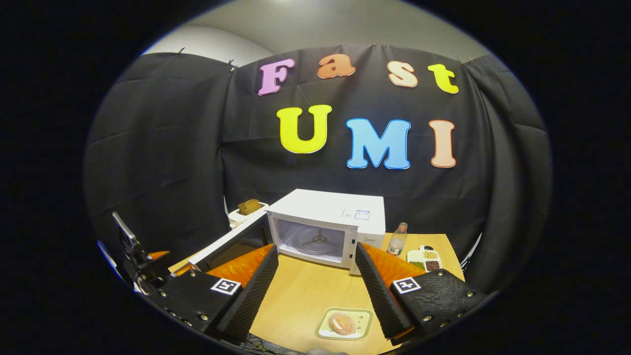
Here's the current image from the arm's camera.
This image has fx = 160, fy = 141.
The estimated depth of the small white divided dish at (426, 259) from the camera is 0.45 m.
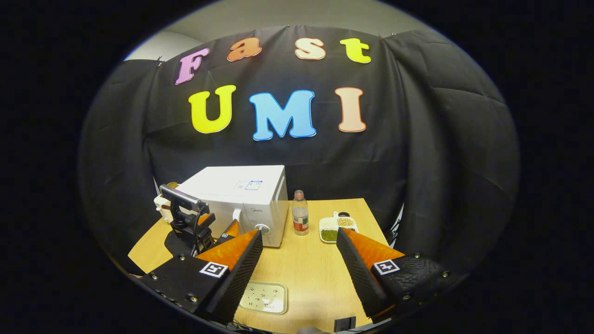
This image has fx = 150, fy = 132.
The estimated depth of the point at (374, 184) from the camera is 0.86 m.
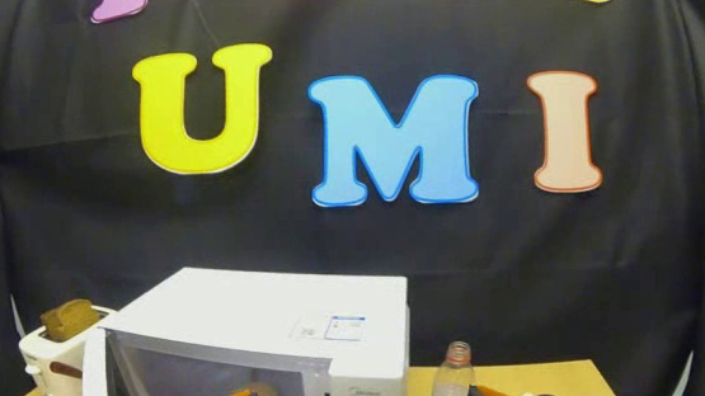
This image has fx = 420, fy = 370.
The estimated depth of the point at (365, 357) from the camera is 0.40 m.
